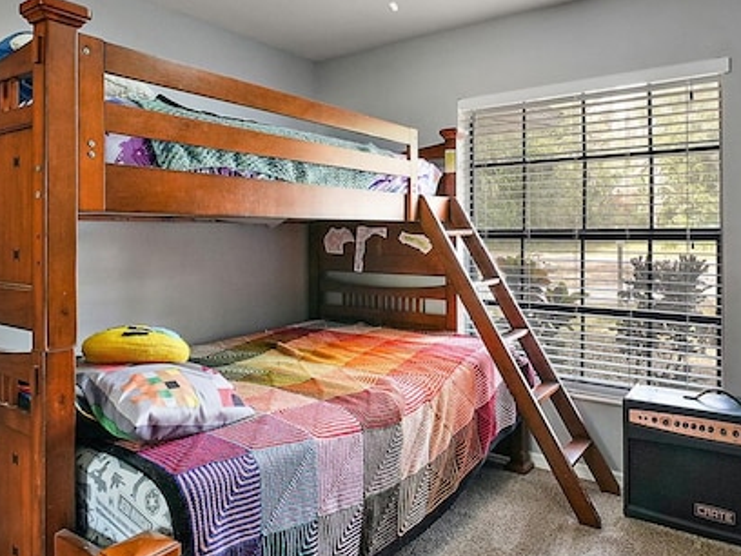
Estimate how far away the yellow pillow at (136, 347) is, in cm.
198.7
